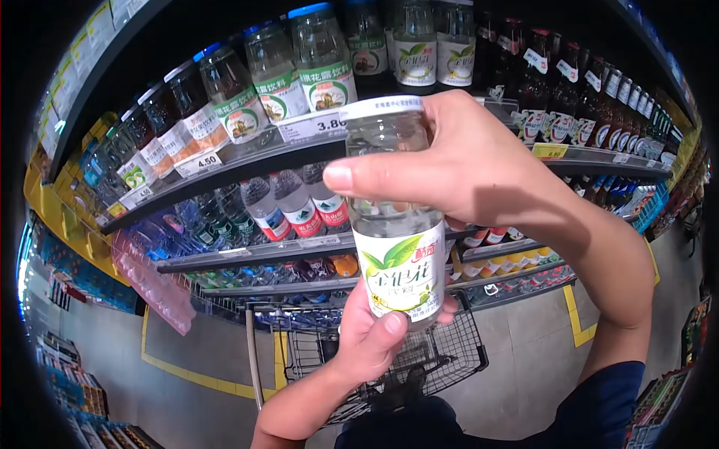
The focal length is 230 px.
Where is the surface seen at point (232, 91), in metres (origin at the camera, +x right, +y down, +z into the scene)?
(-0.162, -0.173, 0.202)

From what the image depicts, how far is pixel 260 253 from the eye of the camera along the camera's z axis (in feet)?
1.728

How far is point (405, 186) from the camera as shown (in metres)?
0.100

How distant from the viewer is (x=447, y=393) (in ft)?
3.807

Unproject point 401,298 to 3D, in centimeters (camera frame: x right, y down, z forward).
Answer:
(2.2, 4.1, 14.6)

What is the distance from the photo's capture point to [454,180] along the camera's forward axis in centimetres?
9.6

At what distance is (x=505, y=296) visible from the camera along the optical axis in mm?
1230

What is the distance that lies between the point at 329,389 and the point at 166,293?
2.715 feet

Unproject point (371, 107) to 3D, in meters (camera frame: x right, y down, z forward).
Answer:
(0.002, -0.062, 0.100)

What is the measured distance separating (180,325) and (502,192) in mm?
1092

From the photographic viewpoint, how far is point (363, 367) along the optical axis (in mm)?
174

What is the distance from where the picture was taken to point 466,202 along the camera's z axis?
0.326 ft

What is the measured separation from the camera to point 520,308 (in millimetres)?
1355

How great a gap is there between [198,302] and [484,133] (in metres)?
1.116

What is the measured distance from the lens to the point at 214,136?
247 millimetres
